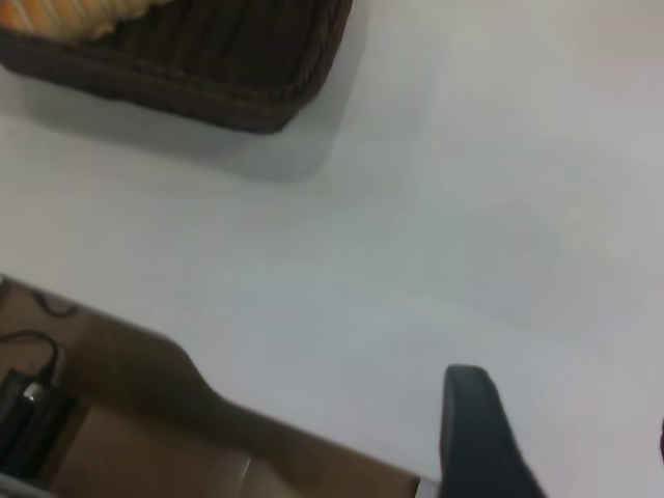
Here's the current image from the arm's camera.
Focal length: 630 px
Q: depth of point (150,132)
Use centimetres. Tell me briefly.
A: Point (150,132) lies at roughly 49.6 cm from the camera.
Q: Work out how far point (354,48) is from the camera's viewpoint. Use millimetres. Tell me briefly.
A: Point (354,48) appears at a camera distance of 529 mm.
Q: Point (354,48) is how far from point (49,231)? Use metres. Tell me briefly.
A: The distance of point (49,231) from point (354,48) is about 0.282 m.
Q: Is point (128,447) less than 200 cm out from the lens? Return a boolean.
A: True
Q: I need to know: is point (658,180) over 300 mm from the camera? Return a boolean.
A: True
